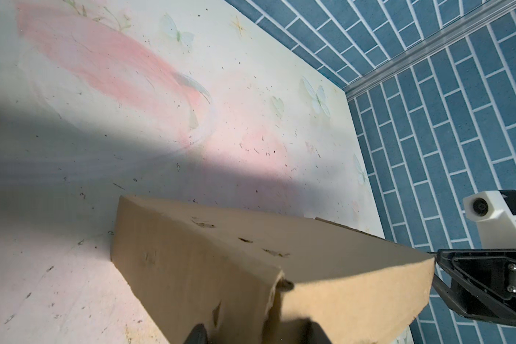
> Is the long brown cardboard paper box at column 248, row 273 on the gripper's line, within 0.4 inches?
(A) Yes
(B) No
B
